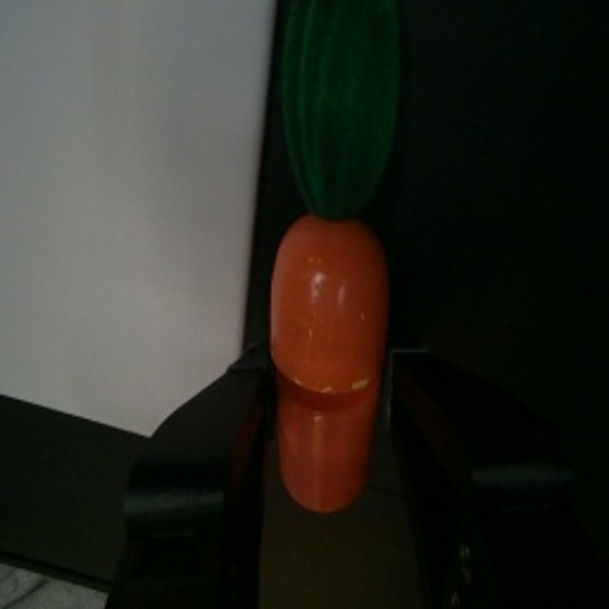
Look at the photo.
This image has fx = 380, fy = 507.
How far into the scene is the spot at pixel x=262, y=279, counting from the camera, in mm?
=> About 127 millimeters.
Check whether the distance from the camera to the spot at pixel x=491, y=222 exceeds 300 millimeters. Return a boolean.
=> False
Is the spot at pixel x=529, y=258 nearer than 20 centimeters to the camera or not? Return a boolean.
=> True
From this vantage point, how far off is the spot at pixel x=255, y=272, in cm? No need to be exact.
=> It's 13 centimeters away.
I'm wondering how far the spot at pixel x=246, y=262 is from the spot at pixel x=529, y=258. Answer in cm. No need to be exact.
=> About 9 centimeters, straight-line.
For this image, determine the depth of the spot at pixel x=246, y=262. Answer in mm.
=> Looks like 125 millimeters.
